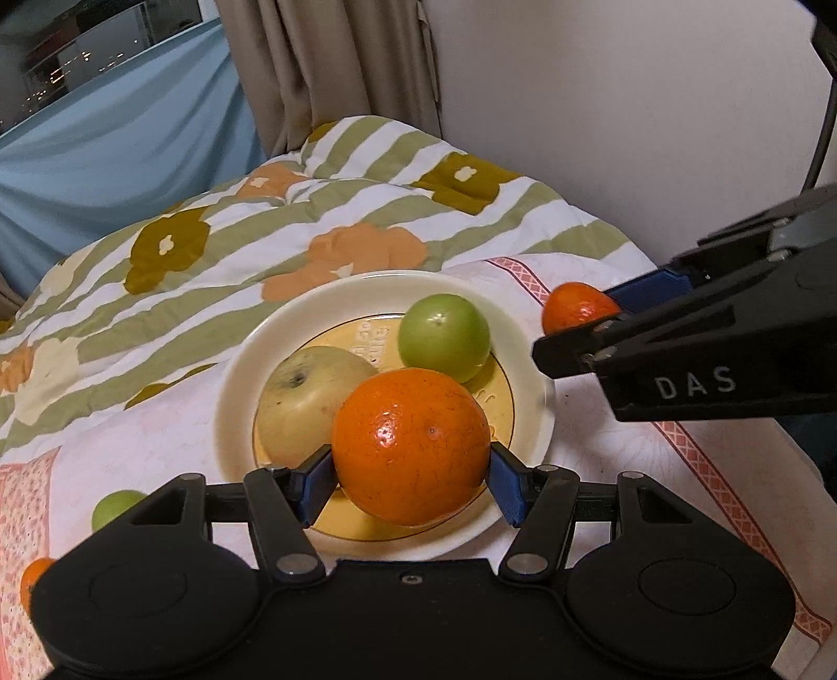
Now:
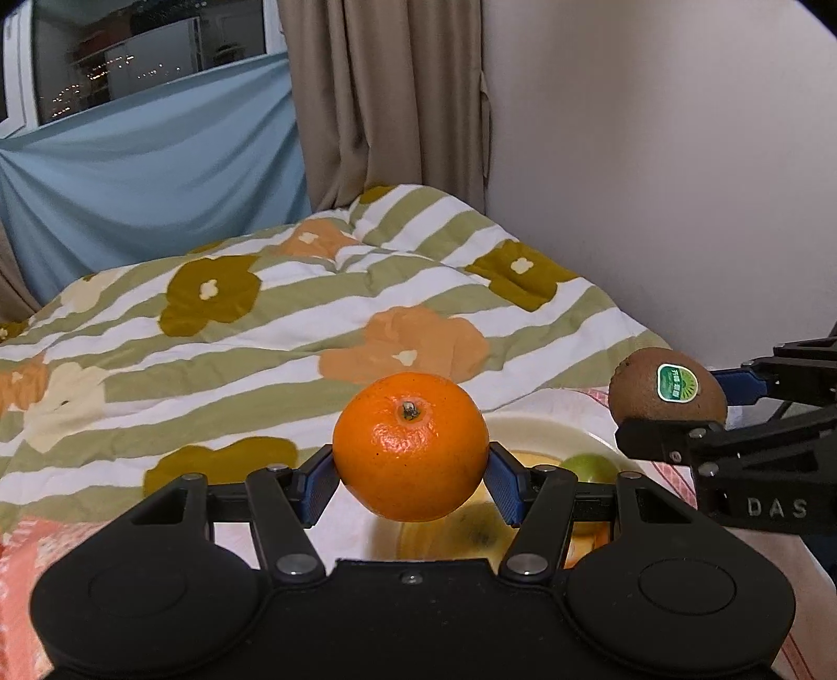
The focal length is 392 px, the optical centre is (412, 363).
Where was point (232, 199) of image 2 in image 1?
[190, 161]
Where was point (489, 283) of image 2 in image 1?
[433, 194]
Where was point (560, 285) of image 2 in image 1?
[502, 186]
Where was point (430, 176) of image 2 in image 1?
[380, 107]
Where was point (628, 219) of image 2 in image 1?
[577, 119]
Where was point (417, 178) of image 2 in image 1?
[364, 110]
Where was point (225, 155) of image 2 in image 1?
[177, 122]
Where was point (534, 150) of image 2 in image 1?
[478, 67]
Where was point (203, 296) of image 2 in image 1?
[161, 252]
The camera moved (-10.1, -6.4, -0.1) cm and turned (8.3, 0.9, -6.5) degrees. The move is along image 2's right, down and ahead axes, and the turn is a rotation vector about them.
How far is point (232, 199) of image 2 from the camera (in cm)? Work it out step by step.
In image 1: (190, 161)
Lens distortion: too large to triangulate
Depth by eye ≈ 116.1 cm
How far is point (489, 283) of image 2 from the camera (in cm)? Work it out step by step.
In image 1: (433, 194)
Lens distortion: too large to triangulate
Depth by eye ≈ 81.2 cm
